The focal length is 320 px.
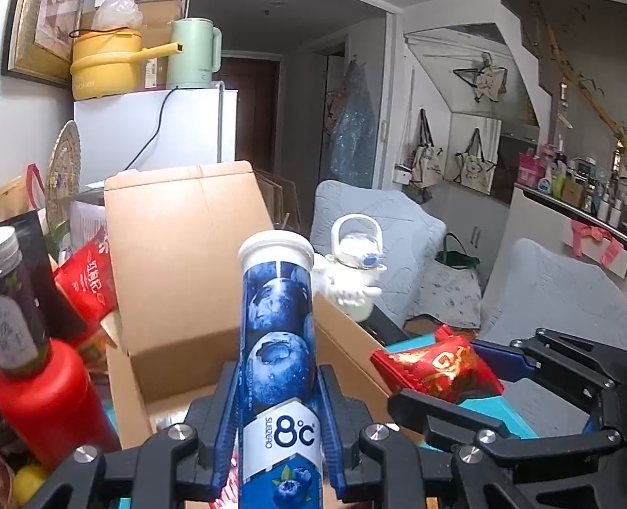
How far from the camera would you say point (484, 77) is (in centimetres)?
199.0

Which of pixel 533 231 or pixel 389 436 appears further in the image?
pixel 533 231

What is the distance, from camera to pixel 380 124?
1.889 meters

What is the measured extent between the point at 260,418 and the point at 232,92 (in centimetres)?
98.5

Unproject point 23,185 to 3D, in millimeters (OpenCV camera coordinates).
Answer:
(-286, -82, 214)

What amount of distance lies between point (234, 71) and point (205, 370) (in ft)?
12.585

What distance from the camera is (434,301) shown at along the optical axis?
1.644m

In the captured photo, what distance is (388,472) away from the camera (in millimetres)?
60

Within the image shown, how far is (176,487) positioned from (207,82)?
3.376 ft

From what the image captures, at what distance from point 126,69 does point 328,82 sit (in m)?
2.532

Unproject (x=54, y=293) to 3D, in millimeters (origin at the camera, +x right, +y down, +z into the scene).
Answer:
(-269, 33, 248)

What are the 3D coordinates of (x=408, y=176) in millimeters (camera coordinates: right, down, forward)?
(642, -526, 2012)

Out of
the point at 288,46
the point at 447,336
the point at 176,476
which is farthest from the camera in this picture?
the point at 288,46

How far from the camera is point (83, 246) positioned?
0.424 metres

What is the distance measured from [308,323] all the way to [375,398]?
25.5 cm

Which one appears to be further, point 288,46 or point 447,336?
point 288,46

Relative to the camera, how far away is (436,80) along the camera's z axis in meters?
1.901

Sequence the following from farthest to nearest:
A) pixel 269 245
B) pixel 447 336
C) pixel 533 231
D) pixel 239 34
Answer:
pixel 239 34 → pixel 533 231 → pixel 447 336 → pixel 269 245

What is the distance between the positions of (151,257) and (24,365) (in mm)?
210

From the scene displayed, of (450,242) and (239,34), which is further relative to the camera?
(239,34)

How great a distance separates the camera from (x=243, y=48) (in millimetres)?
3071

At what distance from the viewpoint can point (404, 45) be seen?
1.683m

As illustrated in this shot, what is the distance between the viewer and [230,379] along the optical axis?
99mm
